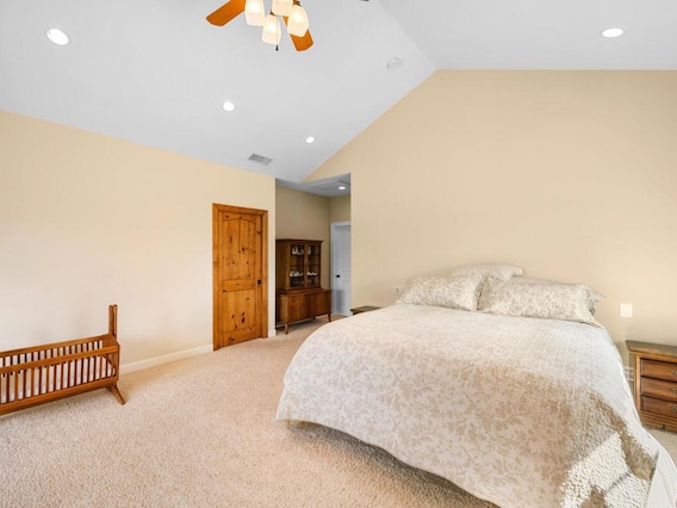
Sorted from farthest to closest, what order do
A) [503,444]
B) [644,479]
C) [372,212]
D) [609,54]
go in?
[372,212]
[609,54]
[503,444]
[644,479]

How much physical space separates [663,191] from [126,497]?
434 cm

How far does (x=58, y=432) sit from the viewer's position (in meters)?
2.16

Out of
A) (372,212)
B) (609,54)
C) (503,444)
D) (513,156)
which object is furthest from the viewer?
(372,212)

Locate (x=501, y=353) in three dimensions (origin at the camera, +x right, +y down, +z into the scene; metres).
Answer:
(0.87, 0.53, 1.77)

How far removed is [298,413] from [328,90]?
10.4 feet

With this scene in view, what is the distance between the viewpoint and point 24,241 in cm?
264

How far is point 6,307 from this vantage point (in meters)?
2.55

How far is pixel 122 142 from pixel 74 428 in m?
2.66

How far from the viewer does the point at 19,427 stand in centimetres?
220

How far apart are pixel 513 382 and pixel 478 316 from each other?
1.25 meters

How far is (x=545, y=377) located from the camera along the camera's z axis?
4.94 feet

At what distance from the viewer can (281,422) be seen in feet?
7.77

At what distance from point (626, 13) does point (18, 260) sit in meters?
4.94

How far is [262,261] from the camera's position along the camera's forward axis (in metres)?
4.77

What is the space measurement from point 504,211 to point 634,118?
4.03ft

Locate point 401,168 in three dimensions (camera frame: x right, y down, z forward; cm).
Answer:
(80, -110, 418)

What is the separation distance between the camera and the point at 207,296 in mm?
4084

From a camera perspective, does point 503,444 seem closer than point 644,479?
No

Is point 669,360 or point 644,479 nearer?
point 644,479

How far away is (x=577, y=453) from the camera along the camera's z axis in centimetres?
130

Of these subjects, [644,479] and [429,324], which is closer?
[644,479]

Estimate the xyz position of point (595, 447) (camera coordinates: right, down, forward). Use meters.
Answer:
(0.99, 0.75, 1.29)
